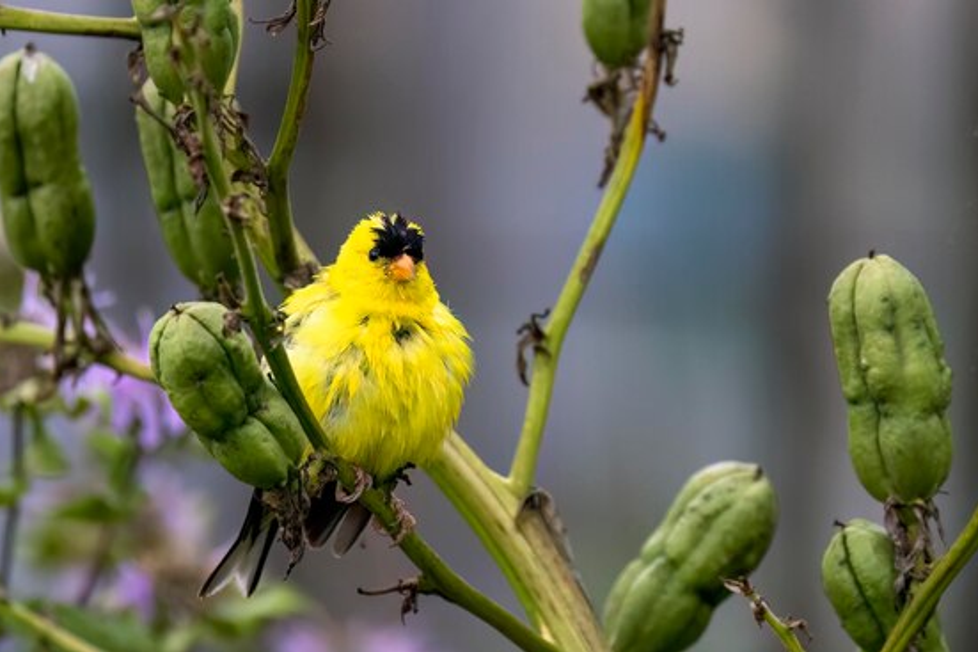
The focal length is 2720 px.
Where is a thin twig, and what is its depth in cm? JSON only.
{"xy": [254, 283], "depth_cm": 64.9}
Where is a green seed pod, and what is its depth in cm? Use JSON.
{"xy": [891, 379], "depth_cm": 74.0}
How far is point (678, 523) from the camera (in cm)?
80.4
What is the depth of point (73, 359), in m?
0.844
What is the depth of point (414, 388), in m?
0.848
